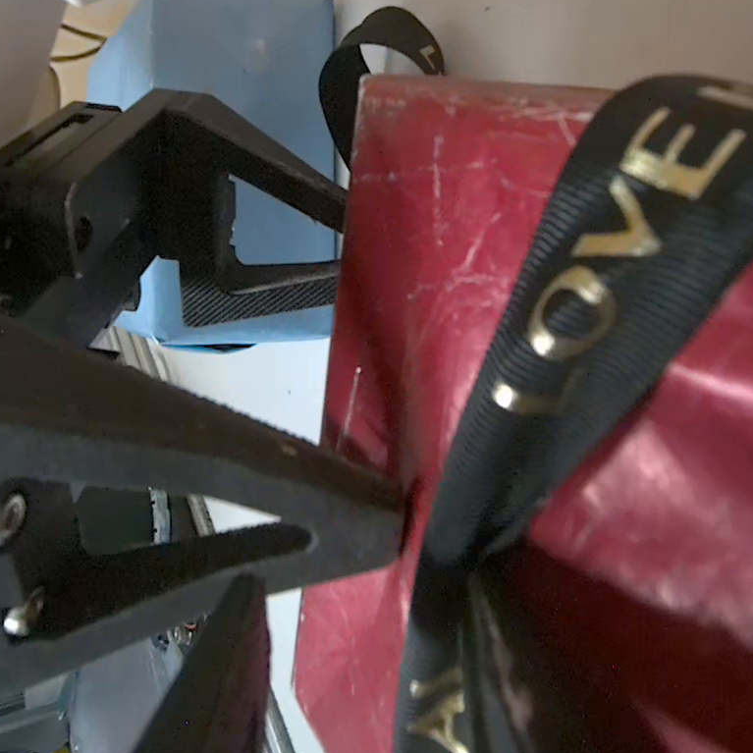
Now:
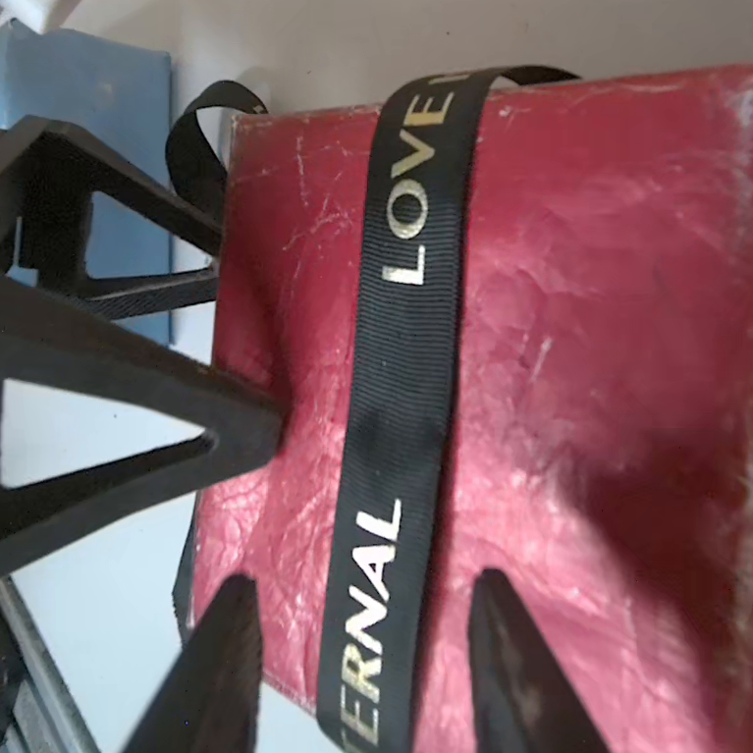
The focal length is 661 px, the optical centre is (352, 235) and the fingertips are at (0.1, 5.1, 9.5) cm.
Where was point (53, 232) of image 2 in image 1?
[185, 221]
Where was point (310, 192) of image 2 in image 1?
[448, 228]
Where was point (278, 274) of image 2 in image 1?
[400, 330]
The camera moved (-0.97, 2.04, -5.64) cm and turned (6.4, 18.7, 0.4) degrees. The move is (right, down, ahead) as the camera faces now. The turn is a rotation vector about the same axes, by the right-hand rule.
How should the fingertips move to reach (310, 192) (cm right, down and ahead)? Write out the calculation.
Same point in image 1: (448, 228)
Lens distortion: small
With the camera's turn undone = (448, 228) rotated by (-6.4, -18.7, -0.4) degrees = (230, 303)
Disparity in y = 303 - 192 = 111 px
Pixels from centre = 303 - 235 = 68 px
Depth = (focal length * move down - pixels from centre * move ahead) / disparity = (661 * 2.04 - 68 * (-5.64)) / 111 = (1348.44 - (-383.52)) / 111 = 1731.96 / 111 = 15.6 cm
Right of the camera = (x - centre x) * depth / focal length = (310 - 352) * 15.6 / 661 = -1.0 cm
Down from the camera = (y - centre y) * depth / focal length = (192 - 235) * 15.6 / 661 = -1.0 cm
From the fingertips = (right, down, depth) - fingertips = (-1.0, -1.0, 15.6) - (0.1, 5.1, 9.5) = (-1.1, -6.1, 6.1) cm
Is that point where the fingertips would close? no
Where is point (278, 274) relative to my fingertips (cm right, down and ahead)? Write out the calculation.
Same point in image 1: (400, 330)
Lens distortion: small
With the camera's turn undone = (400, 330) rotated by (-6.4, -18.7, -0.4) degrees = (180, 412)
Disparity in y = 412 - 274 = 138 px
Pixels from centre = 412 - 235 = 177 px
Depth = (focal length * move down - pixels from centre * move ahead) / disparity = (661 * 2.04 - 177 * (-5.64)) / 138 = (1348.44 - (-998.28)) / 138 = 2346.72 / 138 = 17.0 cm
Right of the camera = (x - centre x) * depth / focal length = (278 - 352) * 17.0 / 661 = -1.9 cm
Down from the camera = (y - centre y) * depth / focal length = (274 - 235) * 17.0 / 661 = 1.0 cm
From the fingertips = (right, down, depth) - fingertips = (-1.9, 1.0, 17.0) - (0.1, 5.1, 9.5) = (-2.0, -4.1, 7.5) cm
Is that point where the fingertips would close? no
